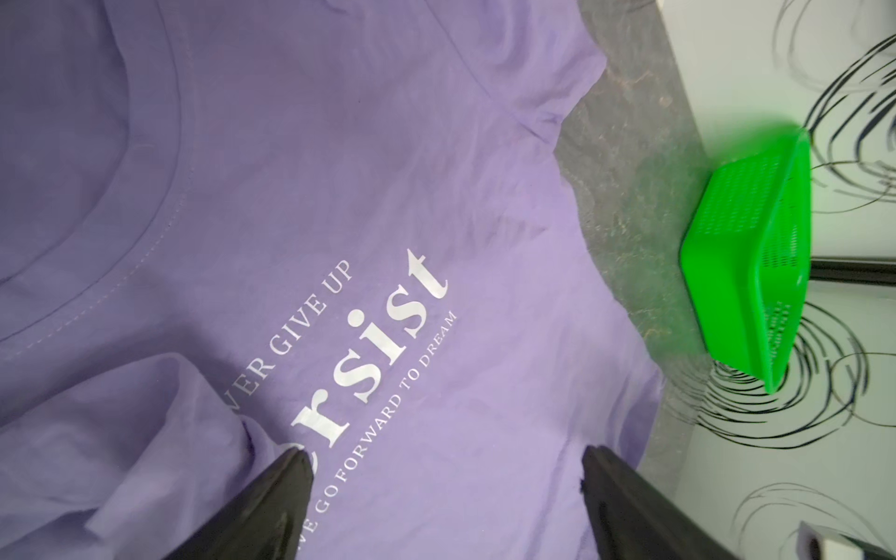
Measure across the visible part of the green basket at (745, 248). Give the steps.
Actual size ~ 33.6 cm
Edges: (745, 157), (745, 372)
Size in the image = 372 - 157 = 215 px
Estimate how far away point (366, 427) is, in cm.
20.9
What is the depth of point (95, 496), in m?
0.14
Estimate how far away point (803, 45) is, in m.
0.38
